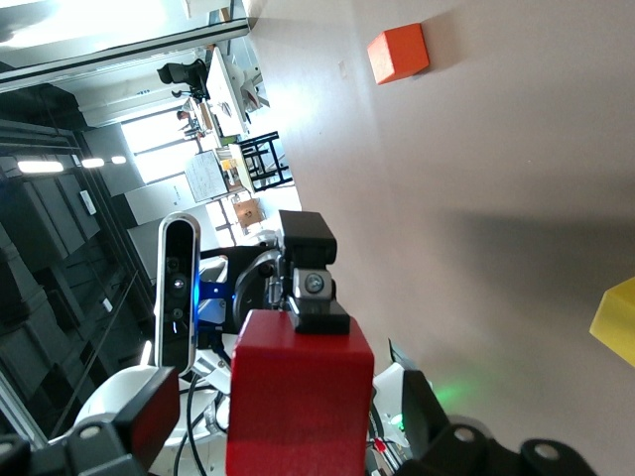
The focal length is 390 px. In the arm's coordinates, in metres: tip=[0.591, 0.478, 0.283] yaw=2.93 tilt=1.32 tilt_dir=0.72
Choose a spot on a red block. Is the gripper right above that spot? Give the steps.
Red block: at (301, 386)
Going straight down, the gripper lands at: (324, 365)
Gap right in the image ≈ 0.002 m
Gap up in the image ≈ -0.008 m
Image right, in the arm's axes = (cos(yaw), sin(yaw)) = (cos(2.93), sin(2.93)) = (-0.978, 0.210)
Image up, in the arm's axes = (-sin(yaw), cos(yaw)) = (-0.210, -0.978)
Move = gap right × image right + gap up × image up = 0.002 × (-0.978, 0.210) + (-0.008) × (-0.210, -0.978) = (0.000, 0.008) m
Target = tip + move = (0.591, 0.478) + (0.000, 0.008) = (0.591, 0.486) m
Distance to move = √(0.000² + 0.008²) = 0.008 m
Lined up (within 0.02 m)? 0.008 < 0.02, so yes
